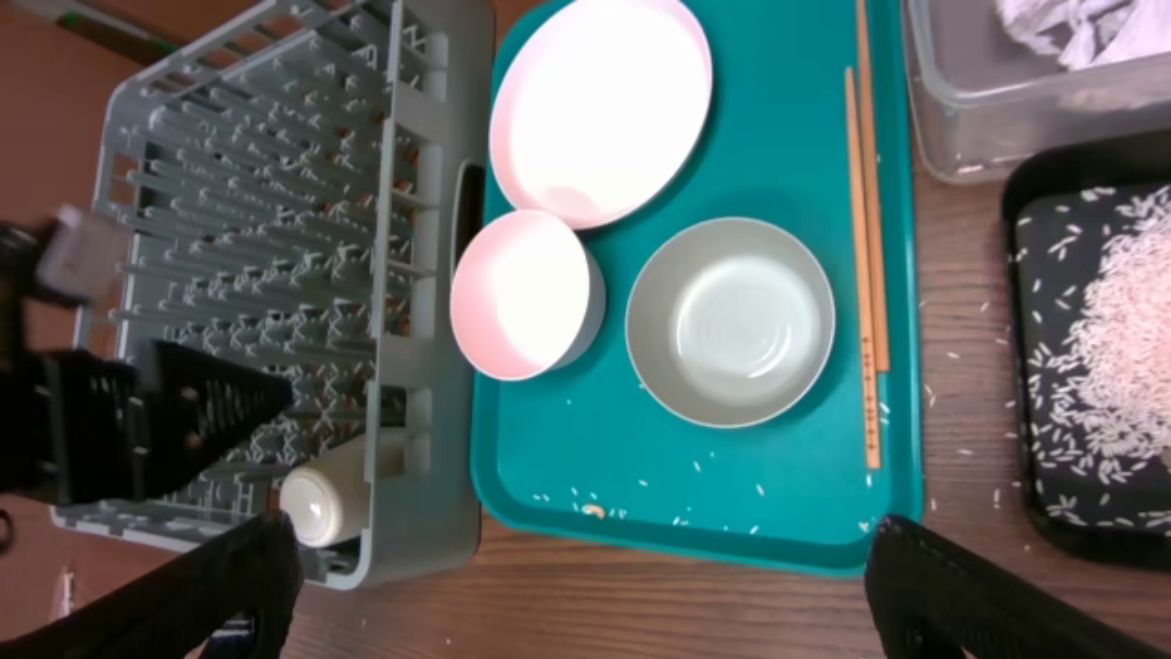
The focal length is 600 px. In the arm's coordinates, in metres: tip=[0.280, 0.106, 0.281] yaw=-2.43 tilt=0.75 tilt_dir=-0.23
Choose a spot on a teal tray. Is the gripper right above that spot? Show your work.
Teal tray: pixel (575, 436)
Spot straight below the gripper: (821, 456)
Offset right in the picture ~ -0.166 m
Offset up in the picture ~ 0.008 m
Picture right, in the arm's axes = (cos(yaw), sin(yaw)) = (cos(-2.43), sin(-2.43)) = (-0.757, -0.653)
Picture up, in the arm's axes = (-sin(yaw), cos(yaw)) = (0.653, -0.757)
Move = offset right * picture right + offset up * picture up = -0.166 * (-0.757, -0.653) + 0.008 * (0.653, -0.757) = (0.131, 0.102) m
New position = tip + move = (0.280, 0.106) + (0.131, 0.102) = (0.411, 0.208) m
Length of the move = sqrt(0.131**2 + 0.102**2) = 0.166 m
Lined up (within 0.02 m)? 0.166 >= 0.02, so no
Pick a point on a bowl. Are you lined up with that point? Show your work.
Bowl: pixel (526, 284)
Spot straight below the gripper: (821, 456)
Offset right in the picture ~ -0.204 m
Offset up in the picture ~ 0.122 m
Picture right, in the arm's axes = (cos(yaw), sin(yaw)) = (cos(-2.43), sin(-2.43)) = (-0.757, -0.653)
Picture up, in the arm's axes = (-sin(yaw), cos(yaw)) = (0.653, -0.757)
Move = offset right * picture right + offset up * picture up = -0.204 * (-0.757, -0.653) + 0.122 * (0.653, -0.757) = (0.234, 0.041) m
New position = tip + move = (0.280, 0.106) + (0.234, 0.041) = (0.514, 0.147) m
Length of the move = sqrt(0.234**2 + 0.041**2) = 0.238 m
Lined up (within 0.02 m)? 0.238 >= 0.02, so no
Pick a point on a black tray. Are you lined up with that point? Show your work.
Black tray: pixel (1120, 163)
Spot straight below the gripper: (821, 456)
Offset right in the picture ~ 0.143 m
Offset up in the picture ~ 0.142 m
Picture right, in the arm's axes = (cos(yaw), sin(yaw)) = (cos(-2.43), sin(-2.43)) = (-0.757, -0.653)
Picture up, in the arm's axes = (-sin(yaw), cos(yaw)) = (0.653, -0.757)
Move = offset right * picture right + offset up * picture up = 0.143 * (-0.757, -0.653) + 0.142 * (0.653, -0.757) = (-0.016, -0.201) m
New position = tip + move = (0.280, 0.106) + (-0.016, -0.201) = (0.264, -0.095) m
Length of the move = sqrt((-0.016)**2 + (-0.201)**2) = 0.202 m
Lined up (within 0.02 m)? 0.202 >= 0.02, so no
